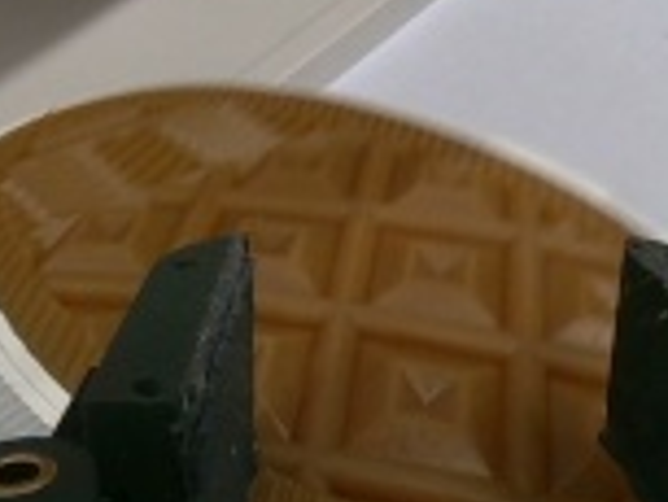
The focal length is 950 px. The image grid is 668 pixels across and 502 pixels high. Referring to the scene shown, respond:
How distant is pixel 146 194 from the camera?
152 mm

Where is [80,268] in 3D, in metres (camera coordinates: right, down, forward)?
(-0.034, 0.002, 0.130)

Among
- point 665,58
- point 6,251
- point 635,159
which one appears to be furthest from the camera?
point 665,58

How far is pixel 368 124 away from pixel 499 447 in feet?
0.272

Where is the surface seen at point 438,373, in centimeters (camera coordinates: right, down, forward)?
(1.2, 1.4, 11.1)

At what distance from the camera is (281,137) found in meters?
0.167

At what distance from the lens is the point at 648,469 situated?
8.8 cm

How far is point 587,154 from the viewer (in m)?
0.223

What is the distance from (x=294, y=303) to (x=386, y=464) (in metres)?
0.031

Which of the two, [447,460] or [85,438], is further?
[447,460]

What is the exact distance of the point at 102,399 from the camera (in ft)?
0.220

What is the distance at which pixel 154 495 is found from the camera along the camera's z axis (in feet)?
0.225

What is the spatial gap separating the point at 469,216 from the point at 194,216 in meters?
0.042

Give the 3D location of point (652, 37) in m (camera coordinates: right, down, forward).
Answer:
(0.084, -0.056, 0.248)

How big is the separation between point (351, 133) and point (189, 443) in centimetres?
10.7

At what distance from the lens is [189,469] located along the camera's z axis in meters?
0.069

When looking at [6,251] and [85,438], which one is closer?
[85,438]

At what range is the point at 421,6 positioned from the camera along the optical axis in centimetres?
25.5

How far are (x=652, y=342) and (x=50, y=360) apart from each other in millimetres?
63

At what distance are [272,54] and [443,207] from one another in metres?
0.101

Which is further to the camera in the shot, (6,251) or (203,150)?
(203,150)

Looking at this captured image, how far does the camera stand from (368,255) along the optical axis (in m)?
0.133

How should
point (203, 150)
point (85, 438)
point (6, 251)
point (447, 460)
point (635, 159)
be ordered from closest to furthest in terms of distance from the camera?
point (85, 438)
point (447, 460)
point (6, 251)
point (203, 150)
point (635, 159)
